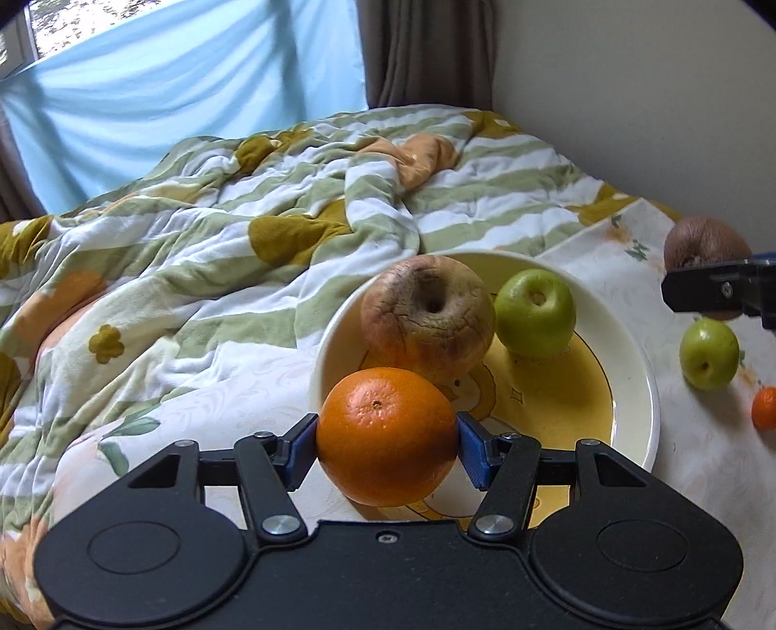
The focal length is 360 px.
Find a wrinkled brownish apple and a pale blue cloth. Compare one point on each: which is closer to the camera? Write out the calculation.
Wrinkled brownish apple: at (429, 315), depth ≈ 17.5 cm
Pale blue cloth: at (169, 97), depth ≈ 86.2 cm
Depths: 17.5 < 86.2
Answer: wrinkled brownish apple
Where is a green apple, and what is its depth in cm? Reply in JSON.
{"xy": [536, 312], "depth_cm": 18.7}
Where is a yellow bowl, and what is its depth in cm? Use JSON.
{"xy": [625, 387], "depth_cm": 18.6}
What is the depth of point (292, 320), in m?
0.490
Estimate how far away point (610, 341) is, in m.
0.203
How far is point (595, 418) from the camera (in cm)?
19.0
